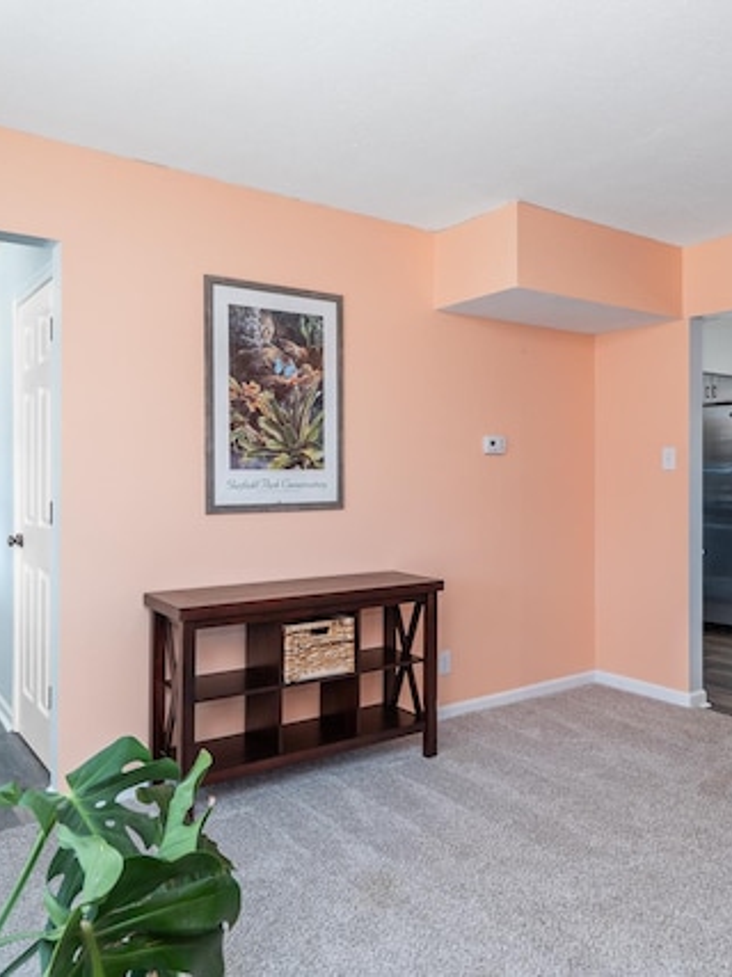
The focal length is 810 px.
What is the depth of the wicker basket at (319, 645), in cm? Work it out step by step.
Edges: (282, 650), (356, 650)
Real size: about 29.5 cm
Apparent size = 356 - 282 = 74 px
Distance = focal length * real size / apparent size = 810 * 29.5 / 74 = 322.9 cm
